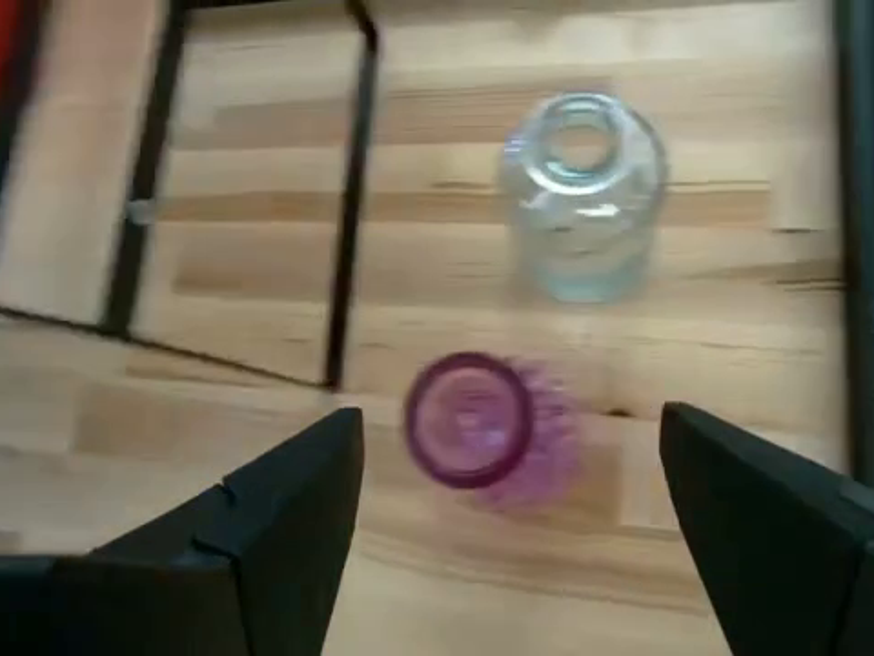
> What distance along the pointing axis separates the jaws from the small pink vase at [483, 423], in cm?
Looks like 5.0 cm.
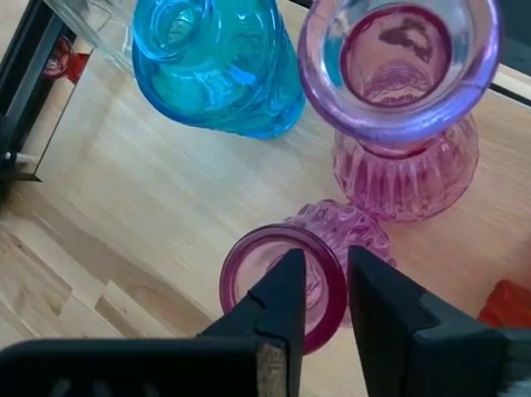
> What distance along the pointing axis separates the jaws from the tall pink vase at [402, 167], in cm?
Looks like 3.3 cm.
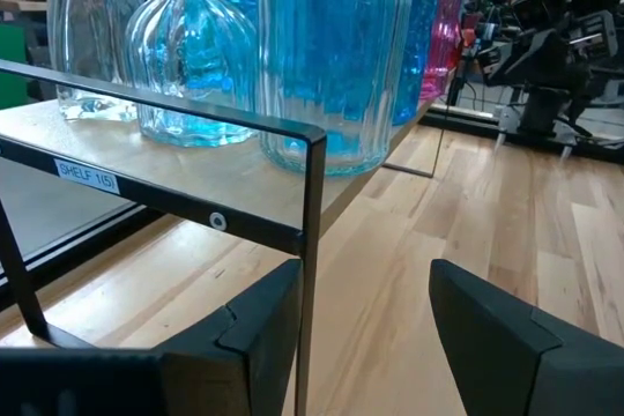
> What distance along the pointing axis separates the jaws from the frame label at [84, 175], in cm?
Looks like 5.6 cm.
